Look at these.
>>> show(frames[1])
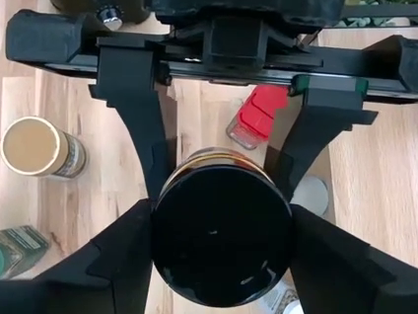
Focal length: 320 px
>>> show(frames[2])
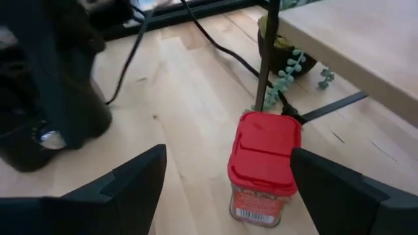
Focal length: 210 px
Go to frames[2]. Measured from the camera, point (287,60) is 290 millimetres away.
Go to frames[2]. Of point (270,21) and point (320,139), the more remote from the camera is point (320,139).
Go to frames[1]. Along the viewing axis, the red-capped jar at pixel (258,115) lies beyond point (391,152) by 58 millimetres.
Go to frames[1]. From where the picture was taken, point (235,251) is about 94 millimetres away.
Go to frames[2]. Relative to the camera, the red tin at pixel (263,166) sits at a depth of 141 millimetres.
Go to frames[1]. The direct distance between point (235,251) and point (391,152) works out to 264 millimetres.
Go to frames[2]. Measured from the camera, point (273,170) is 138 millimetres away.
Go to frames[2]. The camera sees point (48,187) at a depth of 232 millimetres.
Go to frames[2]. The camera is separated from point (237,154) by 149 millimetres.
